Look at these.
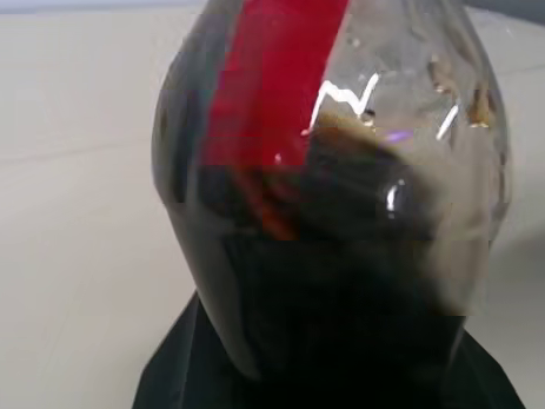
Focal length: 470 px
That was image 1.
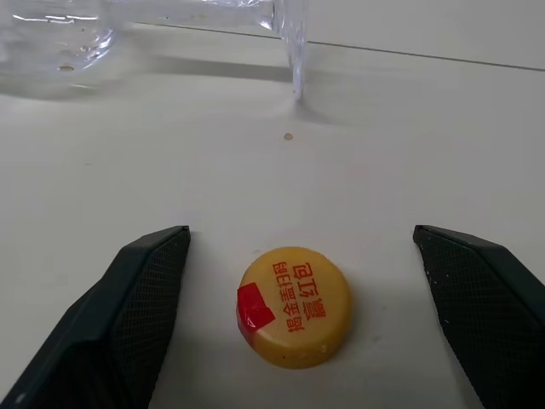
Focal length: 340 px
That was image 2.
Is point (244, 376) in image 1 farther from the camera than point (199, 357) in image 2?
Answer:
No.
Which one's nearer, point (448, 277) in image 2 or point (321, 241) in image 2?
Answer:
point (448, 277) in image 2
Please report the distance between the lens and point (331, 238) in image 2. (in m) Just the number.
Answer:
0.109
